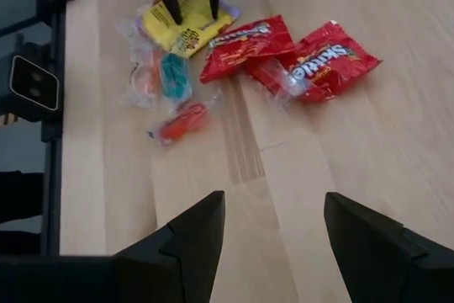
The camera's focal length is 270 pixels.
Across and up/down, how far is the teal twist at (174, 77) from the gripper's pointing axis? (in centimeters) left: 8.1 and up: 3.4
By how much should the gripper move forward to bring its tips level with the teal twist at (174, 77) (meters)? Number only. 0.159
